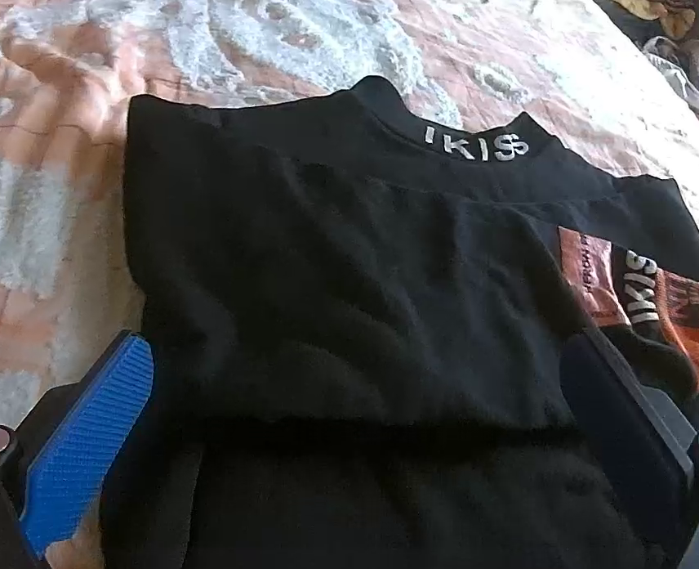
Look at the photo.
- I'd like to know which is nearer the camera: the surface at (377, 356) or the surface at (644, 410).
A. the surface at (644, 410) B. the surface at (377, 356)
- A
- Estimate how far the surface at (611, 391) lies from the surface at (568, 333) in the physical scene.
A. 96 mm B. 153 mm
- B
- What depth would a depth sensor at the camera report for the surface at (568, 333)?
A. 230 mm B. 115 mm C. 29 mm D. 58 mm
- A
